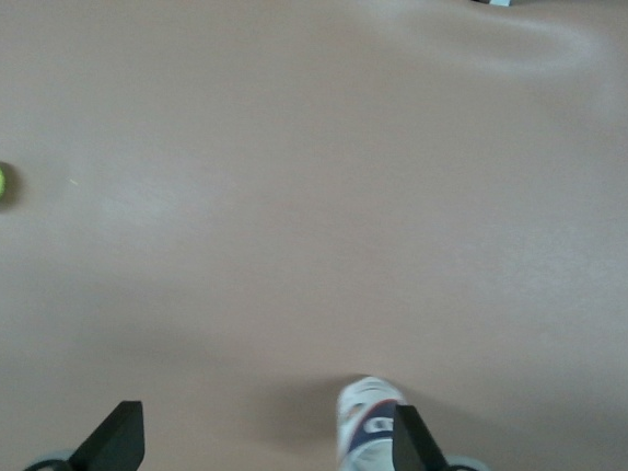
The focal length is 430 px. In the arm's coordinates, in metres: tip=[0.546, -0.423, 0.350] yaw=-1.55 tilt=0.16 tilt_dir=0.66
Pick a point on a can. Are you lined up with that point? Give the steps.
Can: pixel (371, 451)
Going straight down, the gripper lands at: (316, 331)
Gap right in the image ≈ 0.049 m
Gap up in the image ≈ -0.067 m
Image right, in the arm's axes = (cos(yaw), sin(yaw)) = (cos(-1.55), sin(-1.55)) = (0.021, -1.000)
Image up, in the arm's axes = (-sin(yaw), cos(yaw)) = (1.000, 0.021)
Move = gap right × image right + gap up × image up = 0.049 × (0.021, -1.000) + (-0.067) × (1.000, 0.021) = (-0.066, -0.050) m
New position = tip + move = (0.546, -0.423) + (-0.066, -0.050) = (0.480, -0.473) m
Length of the move = √((-0.066)² + (-0.050)²) = 0.083 m
Lined up (within 0.02 m)? 0.083 ≥ 0.02, so no
